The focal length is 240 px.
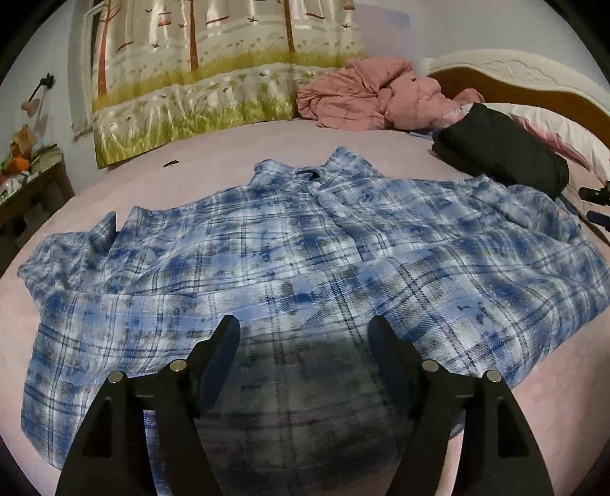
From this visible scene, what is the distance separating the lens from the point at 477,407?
0.05 meters

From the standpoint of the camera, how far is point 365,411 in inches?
3.14

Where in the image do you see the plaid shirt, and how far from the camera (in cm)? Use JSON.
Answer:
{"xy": [305, 252], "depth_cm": 20.4}

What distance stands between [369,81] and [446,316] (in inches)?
41.34

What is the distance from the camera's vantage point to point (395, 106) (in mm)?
717

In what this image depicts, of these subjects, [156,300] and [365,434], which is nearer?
[365,434]

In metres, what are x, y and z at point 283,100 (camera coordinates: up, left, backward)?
(0.794, 0.105, -0.992)

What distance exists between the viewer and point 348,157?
0.38 metres

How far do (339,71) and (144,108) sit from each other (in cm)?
99.6

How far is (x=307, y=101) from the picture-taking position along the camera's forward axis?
958mm

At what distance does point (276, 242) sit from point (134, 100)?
1.25 meters

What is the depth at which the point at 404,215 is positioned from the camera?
0.25 meters

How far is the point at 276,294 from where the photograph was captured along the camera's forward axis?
6.36 inches

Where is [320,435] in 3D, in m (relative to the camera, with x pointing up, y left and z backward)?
(-0.070, -0.006, -0.072)

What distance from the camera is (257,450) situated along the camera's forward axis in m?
0.07

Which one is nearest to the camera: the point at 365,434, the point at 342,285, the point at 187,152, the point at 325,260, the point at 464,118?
the point at 365,434

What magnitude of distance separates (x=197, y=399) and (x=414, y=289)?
12.4 cm

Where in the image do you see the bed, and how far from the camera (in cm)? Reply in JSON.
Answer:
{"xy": [236, 157], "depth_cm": 55.6}

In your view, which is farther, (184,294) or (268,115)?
(268,115)
